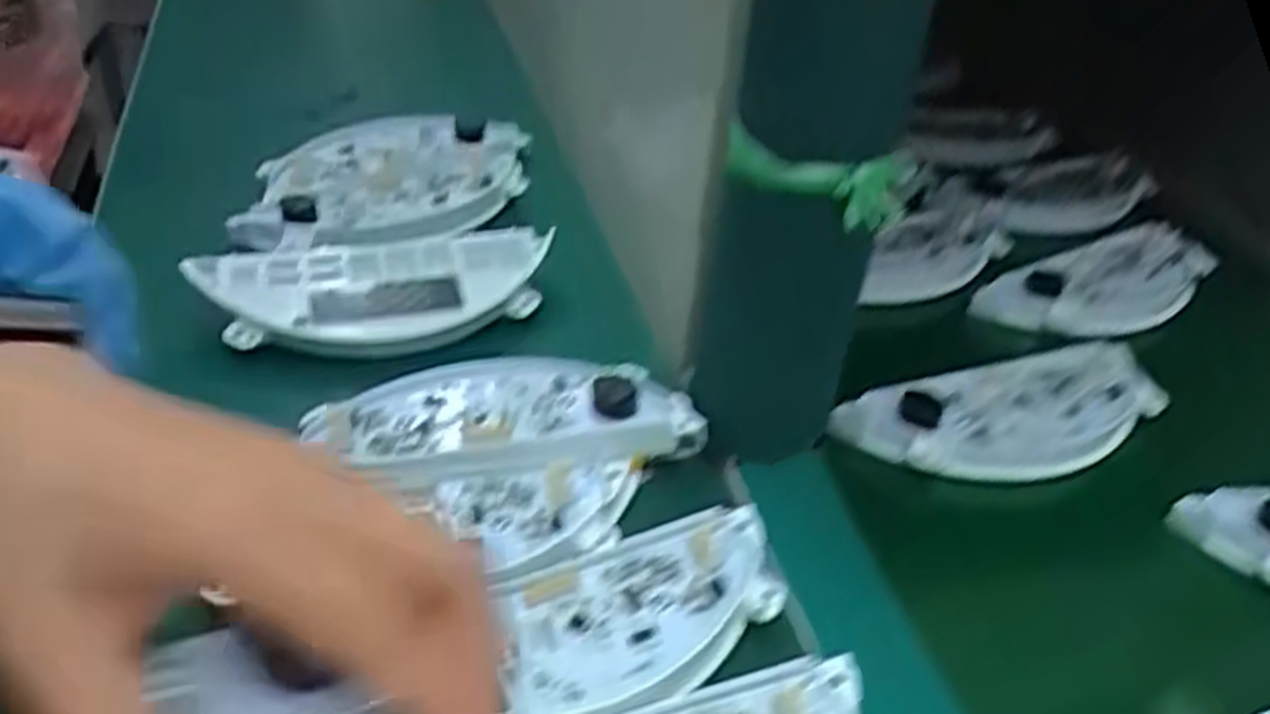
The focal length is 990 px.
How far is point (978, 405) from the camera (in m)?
0.494
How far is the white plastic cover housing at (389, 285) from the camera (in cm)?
51.3
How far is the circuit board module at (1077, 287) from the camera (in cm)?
62.5
